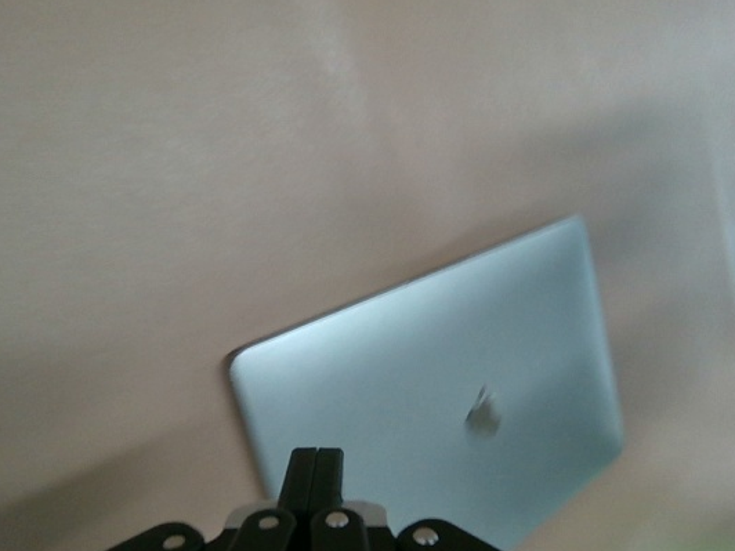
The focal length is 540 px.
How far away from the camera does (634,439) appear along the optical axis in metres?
0.49

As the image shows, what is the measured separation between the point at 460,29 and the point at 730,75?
40.0cm

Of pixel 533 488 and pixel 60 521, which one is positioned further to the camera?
pixel 533 488

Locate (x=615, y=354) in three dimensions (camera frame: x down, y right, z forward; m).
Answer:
(0.069, 0.217, 0.474)

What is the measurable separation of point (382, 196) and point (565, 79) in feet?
0.69

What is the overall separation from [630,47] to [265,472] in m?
0.47

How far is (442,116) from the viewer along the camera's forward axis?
1.196 feet

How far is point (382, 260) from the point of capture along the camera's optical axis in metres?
0.34

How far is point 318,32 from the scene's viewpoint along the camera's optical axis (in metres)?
0.31

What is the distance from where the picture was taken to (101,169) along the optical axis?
0.813 ft

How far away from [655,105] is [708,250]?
0.17 meters

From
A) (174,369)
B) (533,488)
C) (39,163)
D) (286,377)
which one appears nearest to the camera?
(39,163)

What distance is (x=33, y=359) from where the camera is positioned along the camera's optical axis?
0.761ft

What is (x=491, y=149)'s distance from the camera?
390 mm

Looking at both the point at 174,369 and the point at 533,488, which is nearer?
the point at 174,369

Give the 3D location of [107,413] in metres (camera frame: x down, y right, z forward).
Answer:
(0.066, -0.124, 0.249)

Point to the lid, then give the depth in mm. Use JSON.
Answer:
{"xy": [444, 381], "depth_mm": 359}

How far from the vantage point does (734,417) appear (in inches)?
23.59
